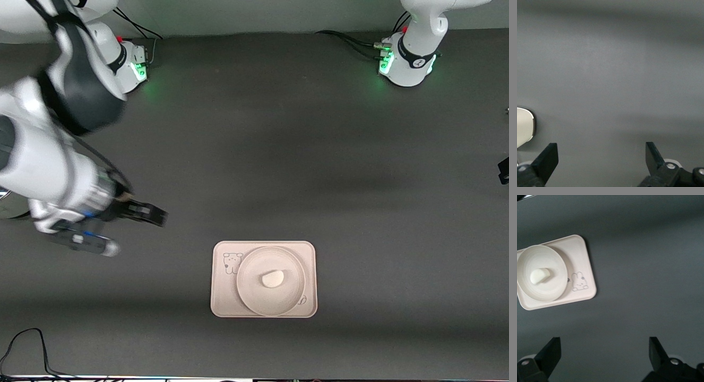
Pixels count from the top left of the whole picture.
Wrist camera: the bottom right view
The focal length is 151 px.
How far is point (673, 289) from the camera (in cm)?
48.5
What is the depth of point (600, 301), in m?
0.53
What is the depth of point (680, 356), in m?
0.53
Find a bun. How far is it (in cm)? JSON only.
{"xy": [540, 276], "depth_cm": 49.2}
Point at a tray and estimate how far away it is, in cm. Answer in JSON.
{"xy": [581, 257], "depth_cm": 50.2}
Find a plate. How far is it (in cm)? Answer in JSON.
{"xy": [554, 290], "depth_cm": 53.9}
